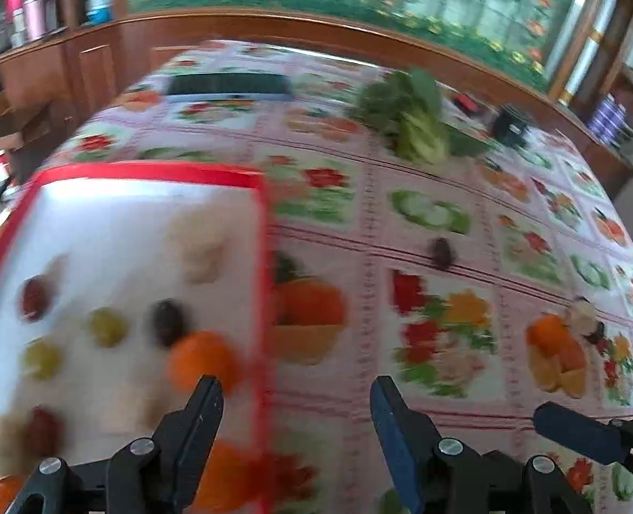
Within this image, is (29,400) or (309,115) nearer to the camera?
(29,400)

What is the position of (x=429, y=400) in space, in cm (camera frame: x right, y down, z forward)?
(7.1, 8.6, 18.4)

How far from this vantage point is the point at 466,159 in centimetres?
38.5

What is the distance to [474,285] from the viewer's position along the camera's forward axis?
25.0 cm

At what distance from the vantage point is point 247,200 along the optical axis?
9.85 inches

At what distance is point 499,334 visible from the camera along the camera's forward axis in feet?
0.739

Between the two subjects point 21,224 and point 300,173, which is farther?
point 300,173

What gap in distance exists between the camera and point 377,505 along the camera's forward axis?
13.9 centimetres

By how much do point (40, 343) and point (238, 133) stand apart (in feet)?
0.883

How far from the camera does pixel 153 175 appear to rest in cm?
23.2

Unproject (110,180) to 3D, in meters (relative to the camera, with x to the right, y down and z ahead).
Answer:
(-0.164, -0.067, 0.227)

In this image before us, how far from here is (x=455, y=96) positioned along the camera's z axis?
502mm

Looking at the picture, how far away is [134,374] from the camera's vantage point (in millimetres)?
156

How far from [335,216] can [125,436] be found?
8.50 inches

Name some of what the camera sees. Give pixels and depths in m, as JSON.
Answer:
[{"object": "tablecloth", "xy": [408, 233], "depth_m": 0.271}]

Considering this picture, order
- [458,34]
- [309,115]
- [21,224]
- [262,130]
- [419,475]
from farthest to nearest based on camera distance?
1. [458,34]
2. [309,115]
3. [262,130]
4. [21,224]
5. [419,475]

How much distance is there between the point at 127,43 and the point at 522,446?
1.543m

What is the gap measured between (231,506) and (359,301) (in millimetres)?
150
